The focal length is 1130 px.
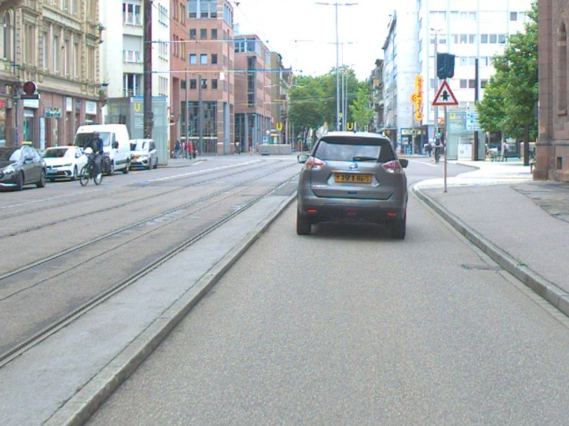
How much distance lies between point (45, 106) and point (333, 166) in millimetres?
45940

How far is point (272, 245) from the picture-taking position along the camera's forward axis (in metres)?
15.6

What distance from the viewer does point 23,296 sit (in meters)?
10.2

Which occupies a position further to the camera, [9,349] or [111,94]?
[111,94]

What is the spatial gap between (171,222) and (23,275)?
700 centimetres

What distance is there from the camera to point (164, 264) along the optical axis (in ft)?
41.5

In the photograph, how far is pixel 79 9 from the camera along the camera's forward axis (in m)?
69.6

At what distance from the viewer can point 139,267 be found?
1264 centimetres

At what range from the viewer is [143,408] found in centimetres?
624

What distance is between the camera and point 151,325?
331 inches

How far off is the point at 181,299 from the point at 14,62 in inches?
1926

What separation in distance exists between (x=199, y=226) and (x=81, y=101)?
53.2 m

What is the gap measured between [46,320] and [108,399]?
2.77m

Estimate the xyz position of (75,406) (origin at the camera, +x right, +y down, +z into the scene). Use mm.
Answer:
(-1063, 938, 5946)

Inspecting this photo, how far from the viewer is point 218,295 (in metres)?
10.6

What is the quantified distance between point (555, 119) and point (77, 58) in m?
38.8

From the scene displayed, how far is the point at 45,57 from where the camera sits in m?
62.9

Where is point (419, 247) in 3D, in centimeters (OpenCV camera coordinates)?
(193, 47, 1614)

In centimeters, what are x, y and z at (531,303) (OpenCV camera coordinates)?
(235, 82, 1069)
